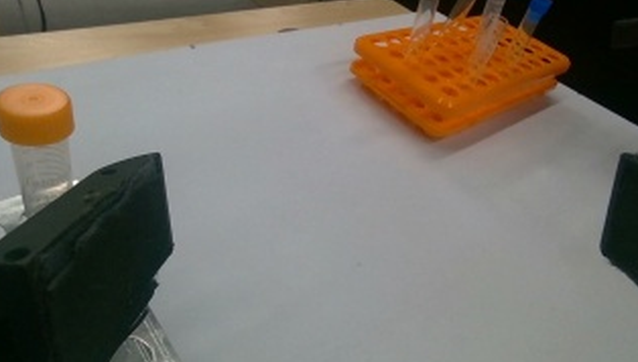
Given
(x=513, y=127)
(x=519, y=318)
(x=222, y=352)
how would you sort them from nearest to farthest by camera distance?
1. (x=222, y=352)
2. (x=519, y=318)
3. (x=513, y=127)

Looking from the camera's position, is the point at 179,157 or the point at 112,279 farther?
the point at 179,157

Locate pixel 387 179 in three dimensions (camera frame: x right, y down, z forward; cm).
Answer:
(5.4, -0.1, 34.5)

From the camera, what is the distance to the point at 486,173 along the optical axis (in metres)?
0.376

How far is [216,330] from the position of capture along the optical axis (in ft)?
0.762

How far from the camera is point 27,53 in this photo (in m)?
0.407

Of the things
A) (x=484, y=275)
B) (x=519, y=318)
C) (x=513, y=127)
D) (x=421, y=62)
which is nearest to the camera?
(x=519, y=318)

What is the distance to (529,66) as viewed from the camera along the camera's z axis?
0.448m

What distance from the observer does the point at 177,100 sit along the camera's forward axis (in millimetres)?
370

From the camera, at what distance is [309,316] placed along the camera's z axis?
0.248 metres

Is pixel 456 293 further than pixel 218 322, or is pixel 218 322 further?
pixel 456 293

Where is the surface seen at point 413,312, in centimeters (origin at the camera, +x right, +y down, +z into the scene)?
(5.6, 7.7, 26.2)

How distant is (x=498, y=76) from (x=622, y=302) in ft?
0.726

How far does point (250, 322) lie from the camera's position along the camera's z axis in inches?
9.40

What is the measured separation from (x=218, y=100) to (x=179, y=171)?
0.094m

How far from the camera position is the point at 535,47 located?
1.614 feet

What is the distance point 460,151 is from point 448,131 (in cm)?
2.5

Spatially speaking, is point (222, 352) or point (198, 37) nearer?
point (222, 352)

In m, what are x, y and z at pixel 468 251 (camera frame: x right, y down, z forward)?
(0.104, 0.049, 0.305)

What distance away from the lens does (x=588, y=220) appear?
35.5 centimetres

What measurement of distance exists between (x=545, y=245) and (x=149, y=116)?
1.042ft

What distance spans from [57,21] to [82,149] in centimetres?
169.3

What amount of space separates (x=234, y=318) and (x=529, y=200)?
25.7 cm
